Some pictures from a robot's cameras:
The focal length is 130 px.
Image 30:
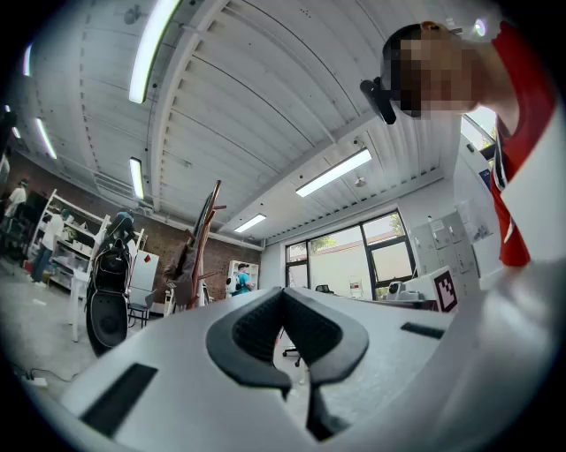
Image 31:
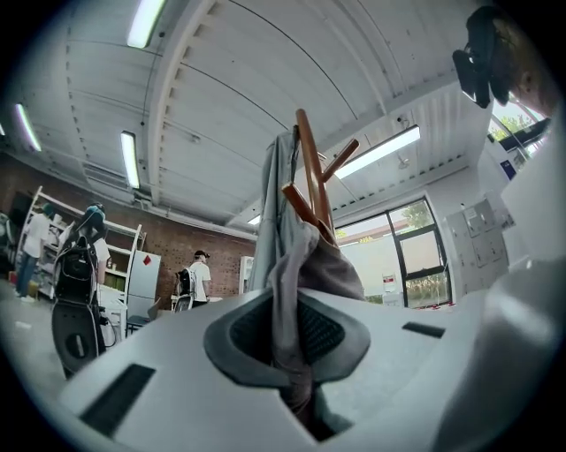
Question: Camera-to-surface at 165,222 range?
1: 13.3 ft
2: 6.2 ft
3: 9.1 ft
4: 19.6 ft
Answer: 3

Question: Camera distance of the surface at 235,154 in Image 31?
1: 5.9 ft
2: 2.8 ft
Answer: 1

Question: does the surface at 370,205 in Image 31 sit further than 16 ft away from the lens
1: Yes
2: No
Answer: 2

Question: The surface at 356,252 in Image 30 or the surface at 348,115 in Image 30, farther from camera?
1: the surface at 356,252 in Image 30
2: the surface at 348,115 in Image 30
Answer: 1

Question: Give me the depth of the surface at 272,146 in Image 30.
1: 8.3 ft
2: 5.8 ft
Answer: 2

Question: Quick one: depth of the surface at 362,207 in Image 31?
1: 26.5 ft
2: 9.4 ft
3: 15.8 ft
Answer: 2

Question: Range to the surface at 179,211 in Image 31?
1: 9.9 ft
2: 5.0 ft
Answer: 1

